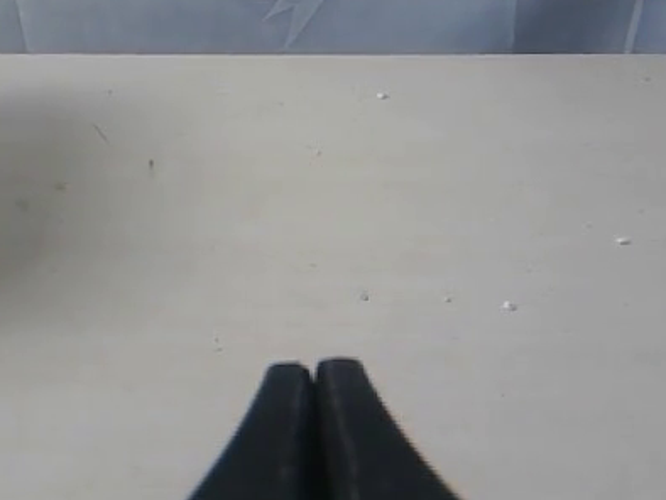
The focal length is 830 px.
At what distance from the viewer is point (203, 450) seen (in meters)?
0.34

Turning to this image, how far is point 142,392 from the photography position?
0.37 meters

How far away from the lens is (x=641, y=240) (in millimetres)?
470

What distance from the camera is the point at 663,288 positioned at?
437mm

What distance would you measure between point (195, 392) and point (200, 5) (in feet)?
1.64

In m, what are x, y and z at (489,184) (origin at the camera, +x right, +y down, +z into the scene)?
(0.096, -0.040, 0.514)

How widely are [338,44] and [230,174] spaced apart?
0.32 meters

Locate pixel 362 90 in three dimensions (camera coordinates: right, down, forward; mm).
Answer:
(22, -119, 616)

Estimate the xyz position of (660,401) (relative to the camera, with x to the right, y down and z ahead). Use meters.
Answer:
(0.142, 0.065, 0.373)

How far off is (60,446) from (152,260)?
12.5 cm

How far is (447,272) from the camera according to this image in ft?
1.45

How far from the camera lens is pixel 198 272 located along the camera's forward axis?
1.431ft

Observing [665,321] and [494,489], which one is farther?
[665,321]

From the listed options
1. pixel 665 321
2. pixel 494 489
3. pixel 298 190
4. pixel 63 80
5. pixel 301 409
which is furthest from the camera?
pixel 63 80

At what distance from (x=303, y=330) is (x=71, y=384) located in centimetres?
10.8

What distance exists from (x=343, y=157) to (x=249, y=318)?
0.17m

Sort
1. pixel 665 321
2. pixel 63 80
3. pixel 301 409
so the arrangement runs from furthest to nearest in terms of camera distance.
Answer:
1. pixel 63 80
2. pixel 665 321
3. pixel 301 409

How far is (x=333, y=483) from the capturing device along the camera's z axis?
3.63 inches

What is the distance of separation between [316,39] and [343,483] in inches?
29.07

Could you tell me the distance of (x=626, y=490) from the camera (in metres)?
0.34

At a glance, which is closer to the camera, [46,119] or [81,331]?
[81,331]

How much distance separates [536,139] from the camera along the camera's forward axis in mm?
560

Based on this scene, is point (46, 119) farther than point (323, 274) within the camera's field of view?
Yes
